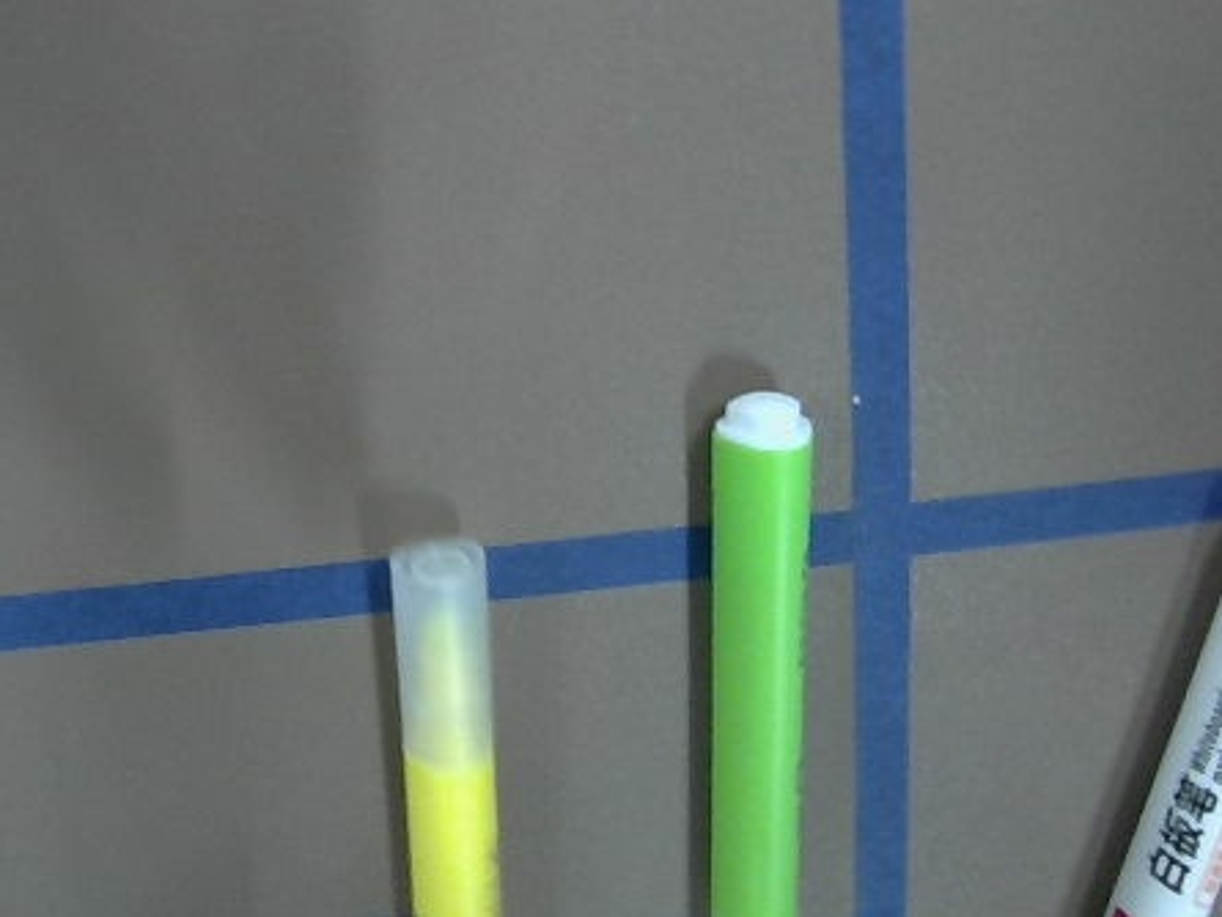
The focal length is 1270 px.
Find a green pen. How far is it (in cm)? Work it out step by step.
Location: (759, 440)
Opposite edges: (715, 678), (803, 678)
Apparent size = 803 - 715 = 88 px
Physical size ≈ 1.5 cm
Depth = focal length · physical size / apparent size = 1270 · 1.5 / 88 = 21.6 cm
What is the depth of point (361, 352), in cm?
20.8
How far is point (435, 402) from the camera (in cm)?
21.1
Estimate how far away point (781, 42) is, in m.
0.198
